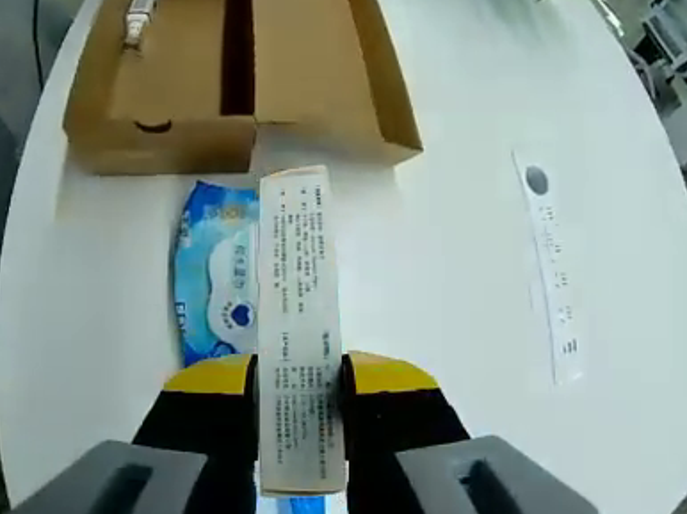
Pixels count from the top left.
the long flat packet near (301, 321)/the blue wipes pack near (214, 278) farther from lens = The blue wipes pack
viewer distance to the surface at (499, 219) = 396 millimetres
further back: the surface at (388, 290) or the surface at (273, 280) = The surface at (388, 290)
